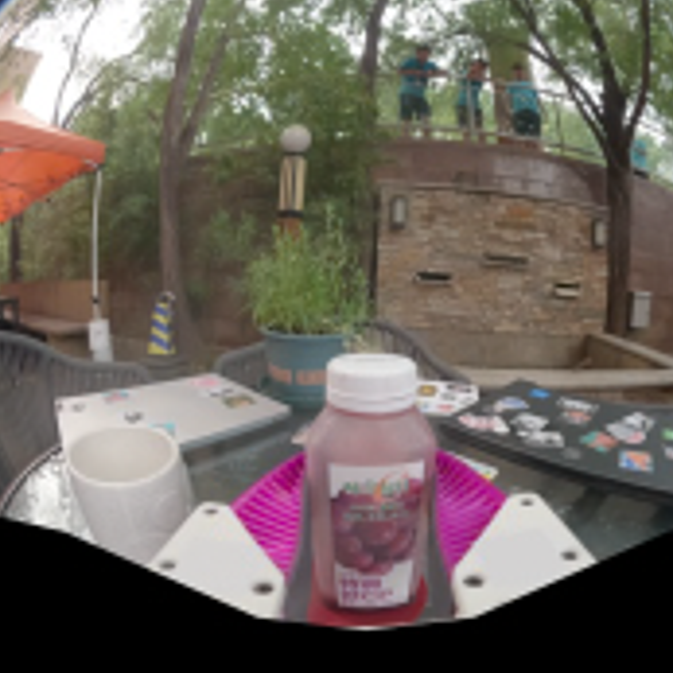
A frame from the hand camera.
Taking the spot at pixel x=538, y=414 as the reference, how far behind it is the spot at pixel x=317, y=87 in depth (m)? Round it.
about 1.8 metres

distance camera the spot at pixel x=297, y=200
(in m) Round it.
about 2.3 metres

Depth to the spot at pixel x=449, y=301, please. (in m) Round it.
about 3.0 metres

Along the viewing direction, how far away is the spot at pixel x=484, y=177 (m)? Round it.
about 2.8 metres

